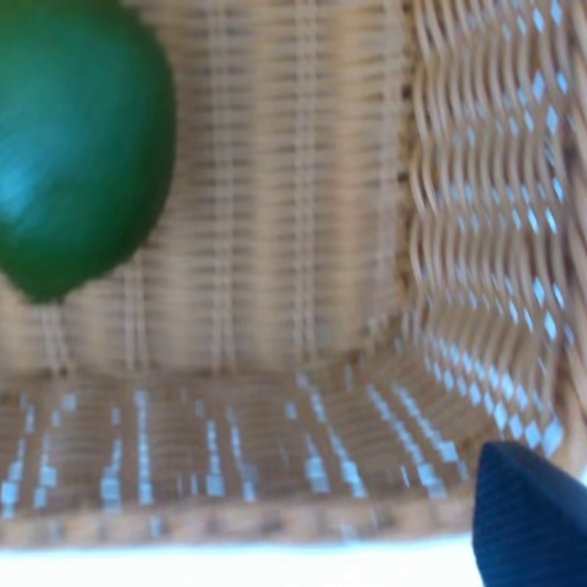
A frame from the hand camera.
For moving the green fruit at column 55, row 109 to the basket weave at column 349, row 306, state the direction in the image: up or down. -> Down.
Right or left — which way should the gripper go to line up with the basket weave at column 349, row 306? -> Right.
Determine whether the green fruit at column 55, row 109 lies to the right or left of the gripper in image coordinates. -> Left.
